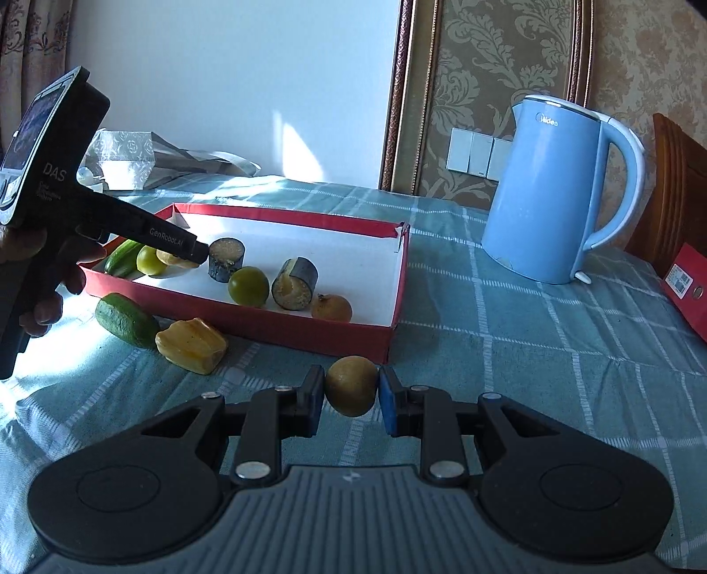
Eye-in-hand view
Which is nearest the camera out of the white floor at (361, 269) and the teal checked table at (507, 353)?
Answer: the teal checked table
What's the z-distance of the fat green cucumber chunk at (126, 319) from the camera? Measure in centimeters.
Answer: 20.9 centimeters
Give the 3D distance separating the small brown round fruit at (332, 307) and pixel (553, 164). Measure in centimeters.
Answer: 31.4 centimeters
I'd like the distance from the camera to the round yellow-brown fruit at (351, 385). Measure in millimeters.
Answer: 128 millimeters
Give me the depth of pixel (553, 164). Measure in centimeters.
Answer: 31.9 centimeters
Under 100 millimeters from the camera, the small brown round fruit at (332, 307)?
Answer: no
